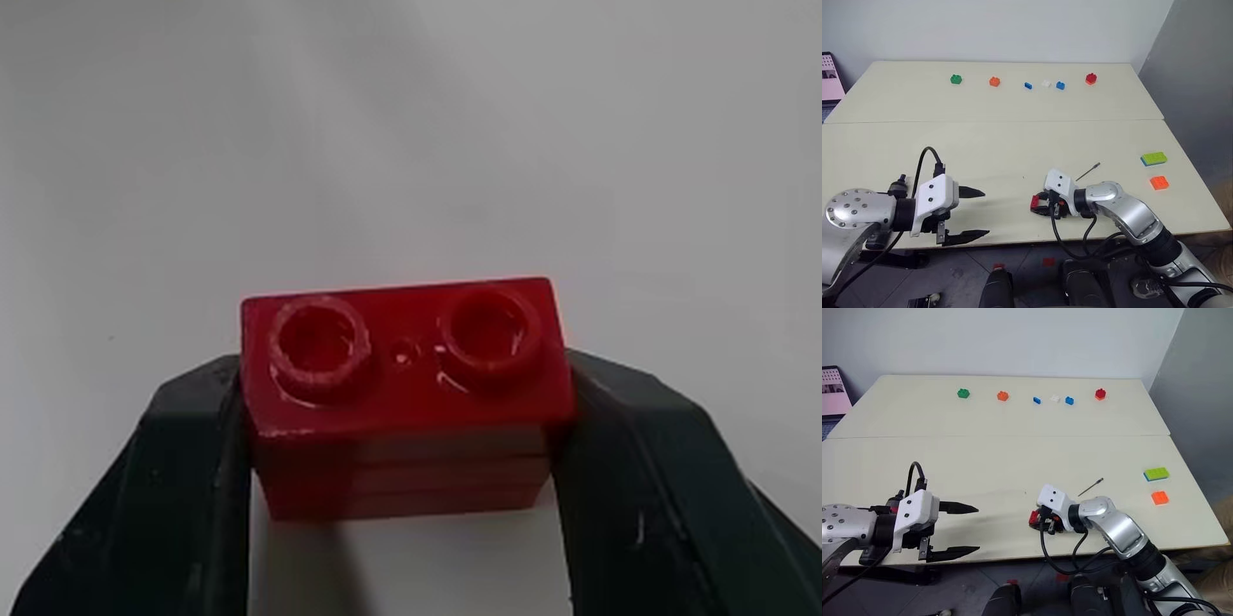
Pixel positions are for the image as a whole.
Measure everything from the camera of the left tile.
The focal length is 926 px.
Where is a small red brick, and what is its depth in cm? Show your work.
Location: (402, 391)
Edges: (249, 412), (573, 390)
Apparent span = √((573 - 249)² + (412 - 390)²) = 325 px
Actual span ≈ 3.0 cm
Depth = focal length × actual span / apparent span = 926 × 3.0 / 325 = 8.5 cm
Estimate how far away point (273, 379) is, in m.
0.088
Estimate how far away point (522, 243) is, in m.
0.134
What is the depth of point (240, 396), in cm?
8.9
